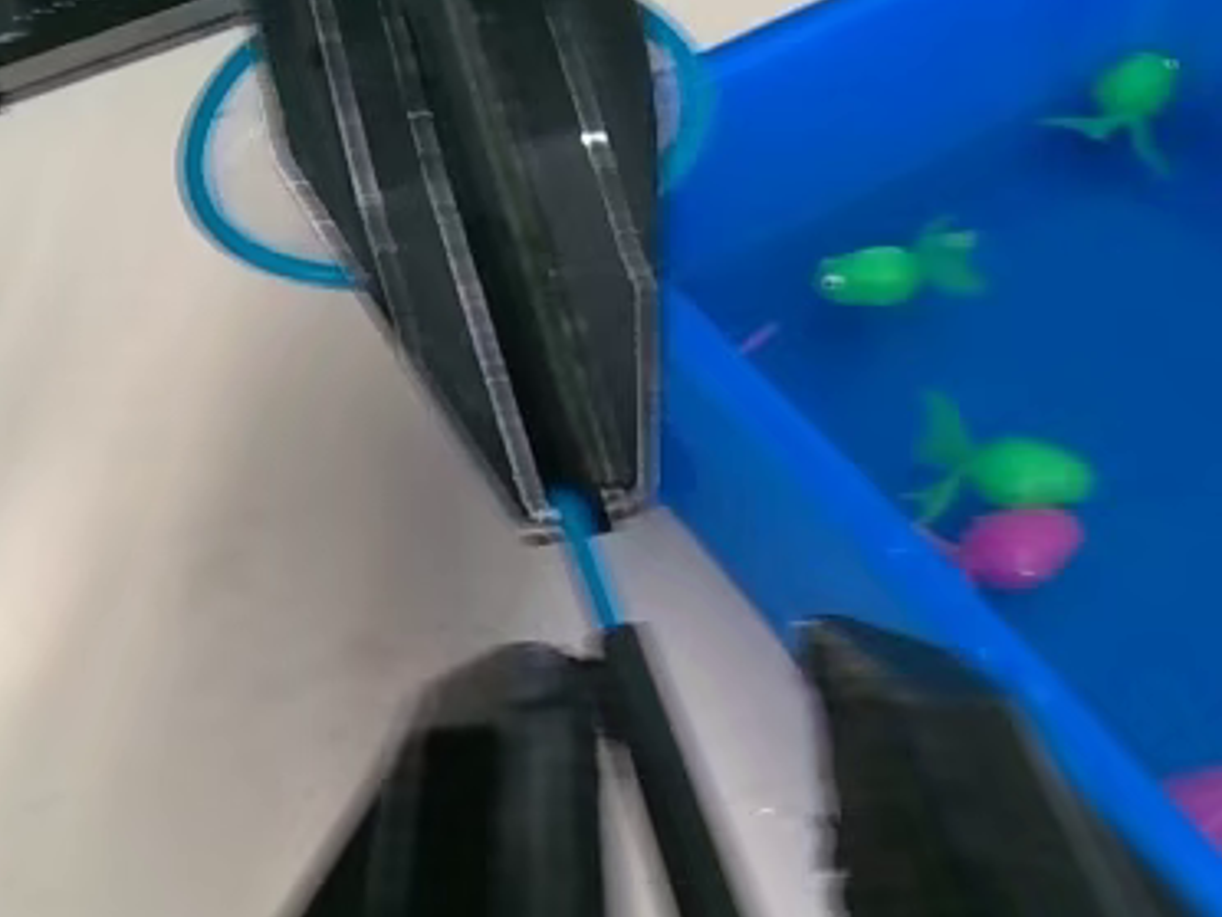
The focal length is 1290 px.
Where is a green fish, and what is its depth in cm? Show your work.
Pixel: (1134, 87)
Edge pixels: (1111, 135), (1148, 54)
Size in pixels = √((1148 - 1111)² + (135 - 54)²) = 89 px
Physical size ≈ 2.1 cm
Depth = focal length · physical size / size in pixels = 1290 · 2.1 / 89 = 30.4 cm
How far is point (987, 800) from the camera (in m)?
0.071
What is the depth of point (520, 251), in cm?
10.7
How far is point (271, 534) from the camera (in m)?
0.304
